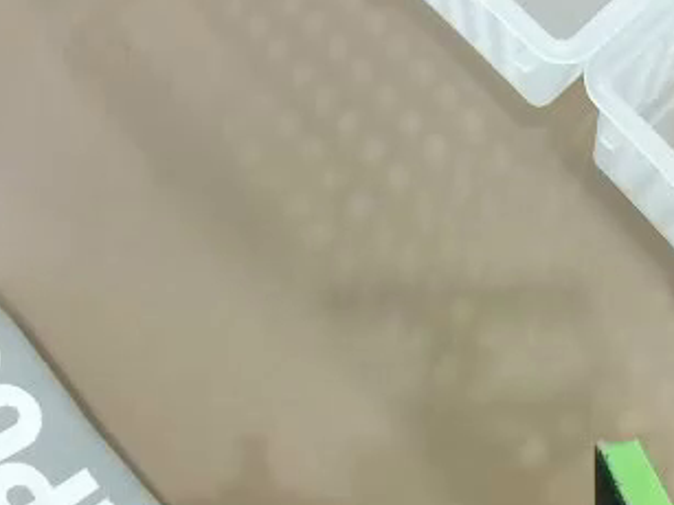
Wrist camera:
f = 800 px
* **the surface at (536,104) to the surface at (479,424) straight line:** 10.2 cm.
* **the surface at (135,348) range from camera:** 24.6 cm.
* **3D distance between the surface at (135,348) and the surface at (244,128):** 7.9 cm.
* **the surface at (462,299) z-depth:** 24.1 cm.
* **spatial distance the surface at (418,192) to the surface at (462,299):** 3.6 cm.
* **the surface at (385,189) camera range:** 24.9 cm.
